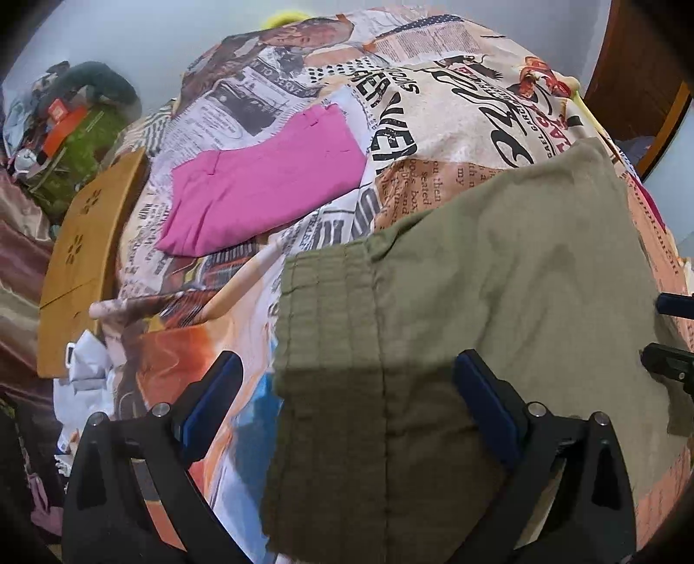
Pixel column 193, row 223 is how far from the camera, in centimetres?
About 25.7 centimetres.
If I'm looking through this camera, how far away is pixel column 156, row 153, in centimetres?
It's 50.9 centimetres away.
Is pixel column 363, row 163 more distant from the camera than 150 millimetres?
yes
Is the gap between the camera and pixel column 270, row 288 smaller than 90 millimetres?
no
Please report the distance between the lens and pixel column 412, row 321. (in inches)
4.7 inches from the camera.
